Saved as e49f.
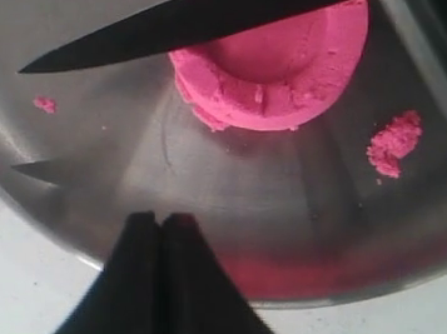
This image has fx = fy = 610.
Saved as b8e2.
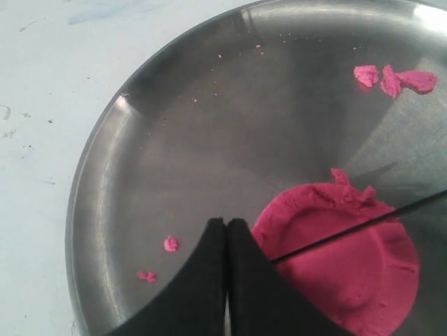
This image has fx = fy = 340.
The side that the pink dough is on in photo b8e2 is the right.
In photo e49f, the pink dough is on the right.
